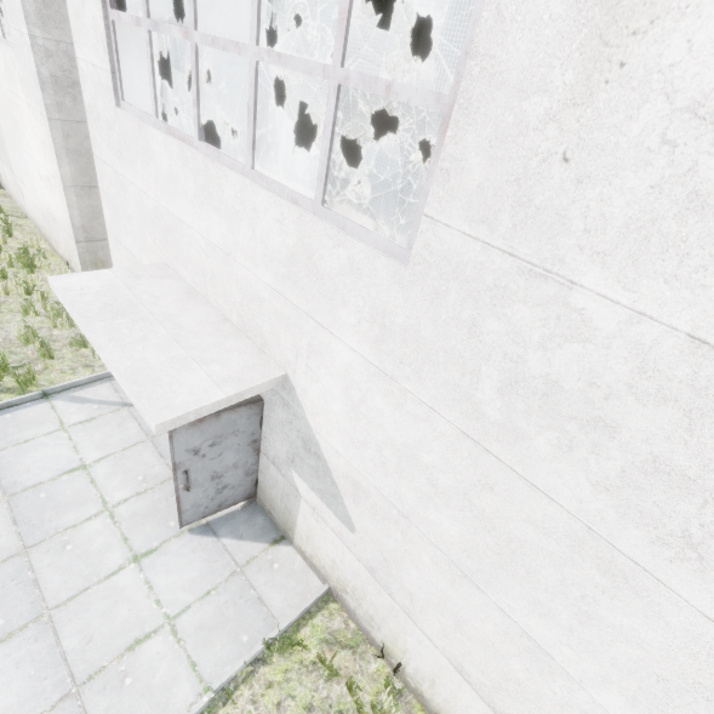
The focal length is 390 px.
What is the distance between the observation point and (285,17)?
7764 mm

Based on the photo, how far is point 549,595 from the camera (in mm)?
2885

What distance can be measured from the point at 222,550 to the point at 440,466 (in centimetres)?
415

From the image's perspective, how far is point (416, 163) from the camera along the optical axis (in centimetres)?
1273

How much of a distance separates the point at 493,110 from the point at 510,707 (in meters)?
4.92

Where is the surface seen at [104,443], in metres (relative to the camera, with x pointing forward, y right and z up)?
(6.87, -4.39, -1.51)

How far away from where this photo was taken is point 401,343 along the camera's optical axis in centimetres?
319

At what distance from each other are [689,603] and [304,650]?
446cm

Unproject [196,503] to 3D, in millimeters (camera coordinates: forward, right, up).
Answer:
(5704, -2328, -2147)

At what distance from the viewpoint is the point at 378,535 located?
4258mm

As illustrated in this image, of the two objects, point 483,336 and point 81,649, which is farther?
point 81,649

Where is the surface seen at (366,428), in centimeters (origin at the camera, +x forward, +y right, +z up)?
(385, 10, -71)

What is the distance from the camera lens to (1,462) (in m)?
6.23

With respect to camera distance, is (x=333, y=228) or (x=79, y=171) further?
(x=79, y=171)

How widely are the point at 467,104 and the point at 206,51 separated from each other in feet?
23.6

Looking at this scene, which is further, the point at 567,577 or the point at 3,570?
the point at 3,570

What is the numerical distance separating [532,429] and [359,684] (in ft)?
14.3

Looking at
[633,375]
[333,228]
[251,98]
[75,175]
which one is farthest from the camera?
[75,175]

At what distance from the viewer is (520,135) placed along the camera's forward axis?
2123 mm

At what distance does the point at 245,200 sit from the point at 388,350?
2309 mm

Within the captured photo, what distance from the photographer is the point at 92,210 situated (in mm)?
9684

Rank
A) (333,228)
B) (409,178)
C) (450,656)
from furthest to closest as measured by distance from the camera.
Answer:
(409,178)
(450,656)
(333,228)

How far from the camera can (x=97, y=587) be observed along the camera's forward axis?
511 cm
